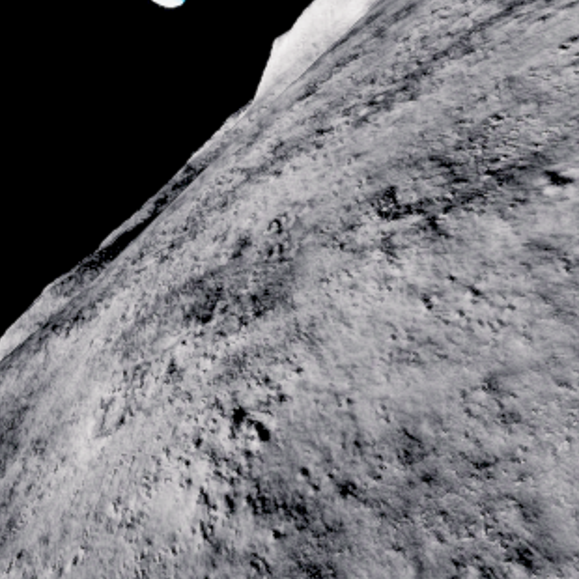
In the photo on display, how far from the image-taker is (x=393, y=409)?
14.0 m

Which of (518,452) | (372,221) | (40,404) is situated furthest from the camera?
(40,404)

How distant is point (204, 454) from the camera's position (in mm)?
19545

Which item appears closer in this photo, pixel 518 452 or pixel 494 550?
pixel 494 550

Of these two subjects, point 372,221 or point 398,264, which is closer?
point 398,264

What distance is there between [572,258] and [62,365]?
5144cm

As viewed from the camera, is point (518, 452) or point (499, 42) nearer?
point (518, 452)

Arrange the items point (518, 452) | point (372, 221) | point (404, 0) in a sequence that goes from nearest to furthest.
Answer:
point (518, 452)
point (372, 221)
point (404, 0)

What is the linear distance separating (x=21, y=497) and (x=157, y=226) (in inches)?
1958

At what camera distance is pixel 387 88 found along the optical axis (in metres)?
37.7

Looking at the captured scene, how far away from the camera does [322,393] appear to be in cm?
1692

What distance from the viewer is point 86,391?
41.2 m

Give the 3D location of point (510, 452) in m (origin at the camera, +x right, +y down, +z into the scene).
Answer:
(4.15, 3.06, 10.58)

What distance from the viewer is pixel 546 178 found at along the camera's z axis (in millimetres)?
16229

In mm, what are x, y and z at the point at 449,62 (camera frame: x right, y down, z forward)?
(8731, -12310, 31510)

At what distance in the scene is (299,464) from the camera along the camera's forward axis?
1528cm

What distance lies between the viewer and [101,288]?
245 ft

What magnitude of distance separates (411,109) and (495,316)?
19.5 meters

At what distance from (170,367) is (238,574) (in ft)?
52.8

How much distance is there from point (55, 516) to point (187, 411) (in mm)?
8225

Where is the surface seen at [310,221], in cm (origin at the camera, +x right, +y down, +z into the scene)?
(122, -329, 2918)

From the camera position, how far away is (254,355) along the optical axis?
22.3 metres

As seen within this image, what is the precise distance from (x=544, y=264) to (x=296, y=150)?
3371 cm
